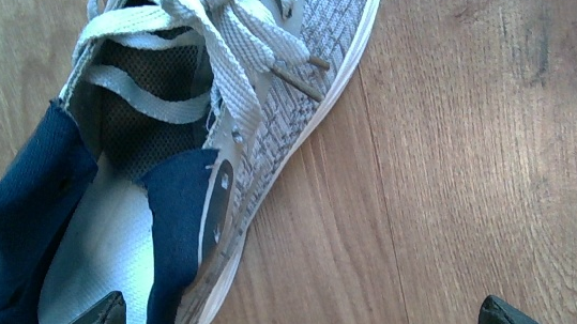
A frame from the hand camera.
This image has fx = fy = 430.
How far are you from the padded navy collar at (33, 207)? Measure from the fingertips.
7.2 cm
